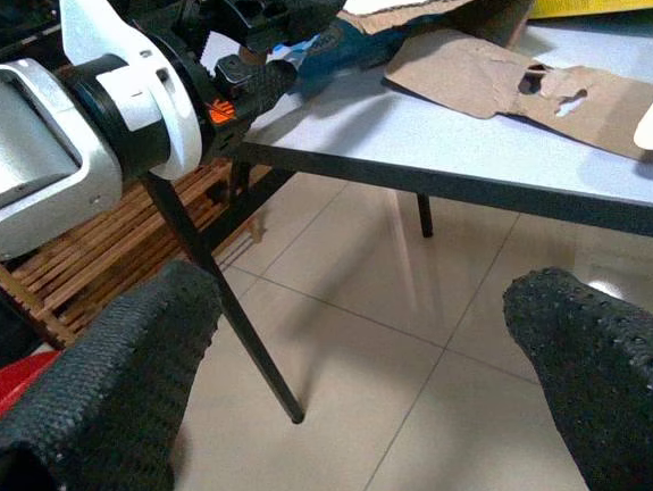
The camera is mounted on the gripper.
### Determine whether the surface at (151,432) is positioned farther from the camera than the wooden slatted rack seen at (76,258). Return a boolean.
false

### Say which is more distant from the camera: the surface at (276,459) or the surface at (401,156).
the surface at (276,459)

### hey which is further back, the surface at (392,349) or the surface at (316,89)
the surface at (392,349)

